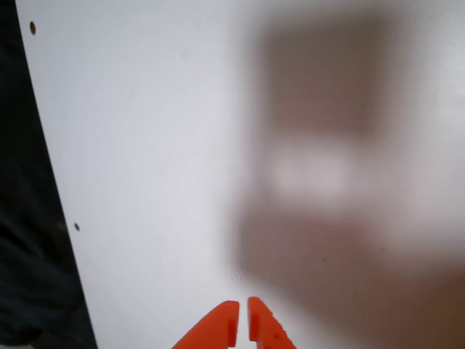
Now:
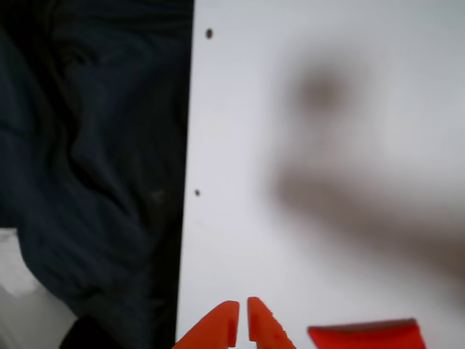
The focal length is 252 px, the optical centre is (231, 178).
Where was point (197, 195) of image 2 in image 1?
[78, 230]
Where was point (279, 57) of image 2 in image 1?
[100, 44]
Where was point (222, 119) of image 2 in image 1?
[72, 135]
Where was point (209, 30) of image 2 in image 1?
[32, 25]
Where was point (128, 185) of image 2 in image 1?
[24, 219]
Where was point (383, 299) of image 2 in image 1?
out of view
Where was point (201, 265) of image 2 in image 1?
[105, 312]
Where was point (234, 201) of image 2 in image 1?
[111, 237]
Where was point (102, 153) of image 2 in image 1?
out of view
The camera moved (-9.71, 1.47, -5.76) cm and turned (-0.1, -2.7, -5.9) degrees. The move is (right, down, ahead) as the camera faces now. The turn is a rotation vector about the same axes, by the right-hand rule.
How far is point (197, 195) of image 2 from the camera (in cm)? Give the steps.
In image 1: (78, 230)
Lens distortion: small
With the camera's turn undone = (78, 230) rotated by (0.1, 2.7, 5.9) degrees = (90, 213)
Shift in x = 90 - 197 = -107 px
Pixels from centre = 90 - 231 = -141 px
Depth = (focal length * move right - pixels from centre * move ahead) / shift = (252 * (-9.71) - (-141) * (-5.76)) / (-107) = (-2446.92 - 812.16) / (-107) = -3259.08 / (-107) = 30.5 cm
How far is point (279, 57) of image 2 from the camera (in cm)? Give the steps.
In image 1: (100, 44)
Lens distortion: small
With the camera's turn undone = (100, 44) rotated by (0.1, 2.7, 5.9) degrees = (129, 34)
Shift in x = 129 - 279 = -150 px
Pixels from centre = 129 - 231 = -102 px
Depth = (focal length * move right - pixels from centre * move ahead) / shift = (252 * (-9.71) - (-102) * (-5.76)) / (-150) = (-2446.92 - 587.52) / (-150) = -3034.44 / (-150) = 20.2 cm
